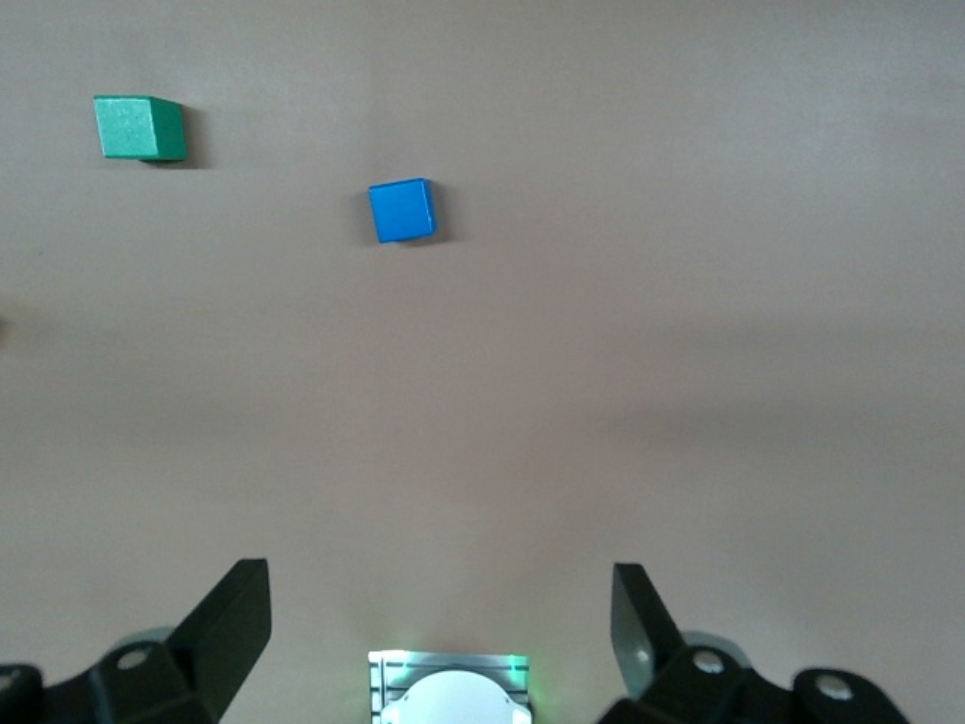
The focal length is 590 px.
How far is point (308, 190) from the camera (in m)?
0.555
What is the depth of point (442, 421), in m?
0.623
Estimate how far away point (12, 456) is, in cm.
63.7
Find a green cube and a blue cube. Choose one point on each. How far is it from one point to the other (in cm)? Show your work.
Green cube: pixel (139, 127), depth ≈ 49.3 cm
Blue cube: pixel (403, 211), depth ≈ 51.8 cm
Difference in the image plane ≈ 23.2 cm
Depth difference = 51.8 - 49.3 = 2.5 cm
Total distance = sqrt(difference in the image plane^2 + depth difference^2) = sqrt(23.2^2 + 2.5^2) = 23.3 cm
